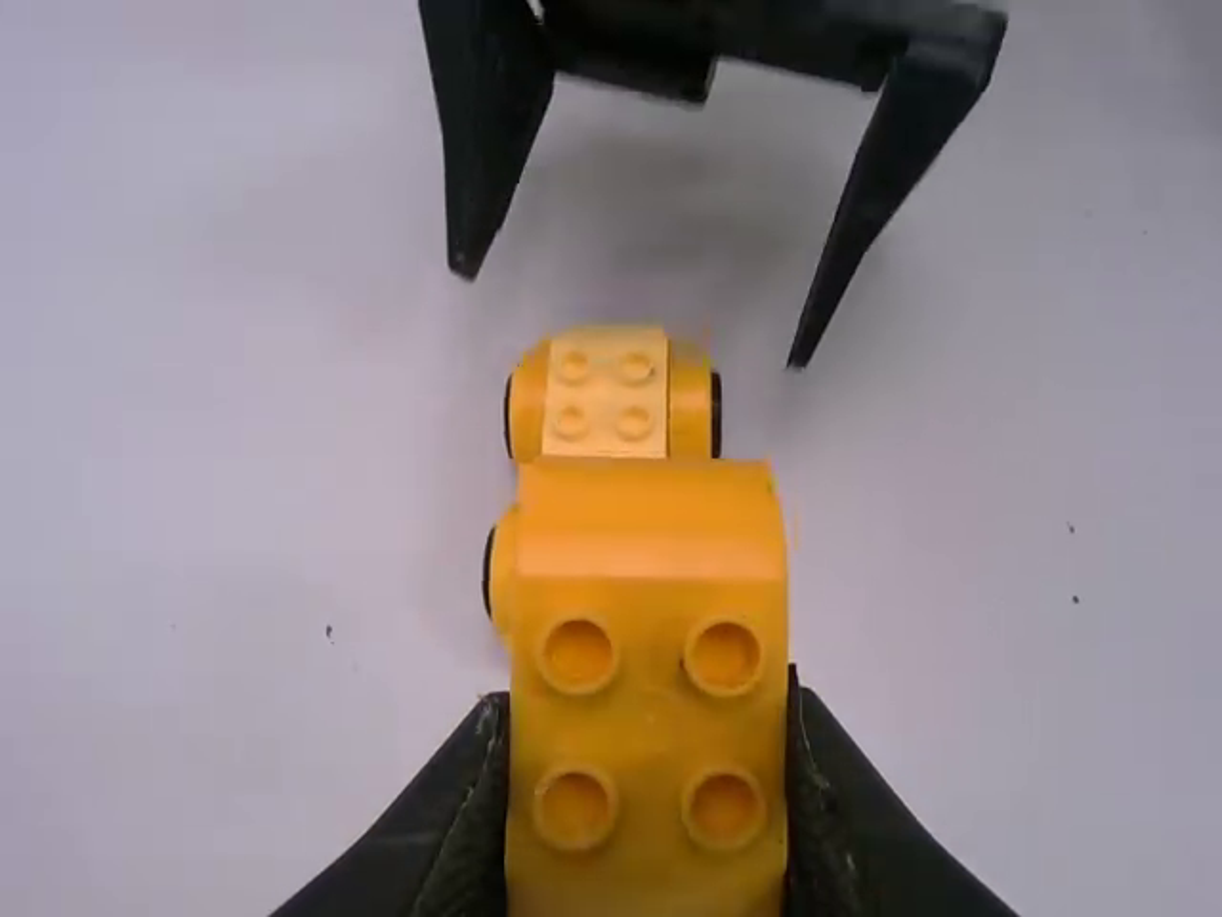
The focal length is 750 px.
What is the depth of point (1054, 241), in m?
0.255
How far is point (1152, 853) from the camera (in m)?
0.176
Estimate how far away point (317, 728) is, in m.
0.200
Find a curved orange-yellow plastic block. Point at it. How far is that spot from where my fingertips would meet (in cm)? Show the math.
Where the fingertips would meet: pixel (631, 736), depth ≈ 9.5 cm
Curved orange-yellow plastic block: pixel (638, 568), depth ≈ 8.6 cm
Ahead = object depth − fingertip depth = 8.6 − 9.5 = -0.9 cm
Right of the fingertips ≈ 0.1 cm
Down from the fingertips ≈ -2.3 cm
Straight-line distance = √(ahead² + right² + down²) = √((-0.9)² + 0.1² + (-2.3)²) = 2.5 cm
